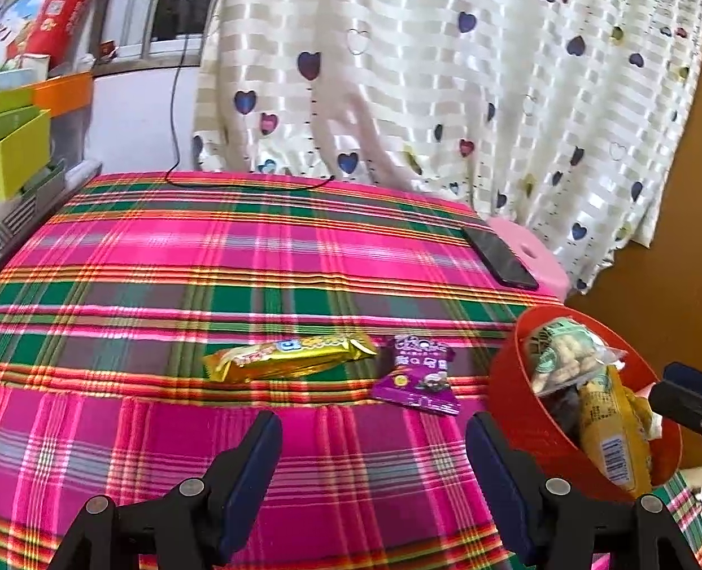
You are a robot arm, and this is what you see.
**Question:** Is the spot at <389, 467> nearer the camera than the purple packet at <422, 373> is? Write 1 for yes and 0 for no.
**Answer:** 1

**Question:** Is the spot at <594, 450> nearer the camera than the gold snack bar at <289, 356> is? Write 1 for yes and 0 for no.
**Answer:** 1

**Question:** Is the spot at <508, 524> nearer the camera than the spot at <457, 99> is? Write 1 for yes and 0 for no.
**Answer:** 1

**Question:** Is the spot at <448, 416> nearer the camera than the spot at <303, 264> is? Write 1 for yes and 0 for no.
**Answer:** 1

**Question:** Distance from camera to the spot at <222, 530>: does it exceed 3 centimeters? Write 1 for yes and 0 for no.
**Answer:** 1

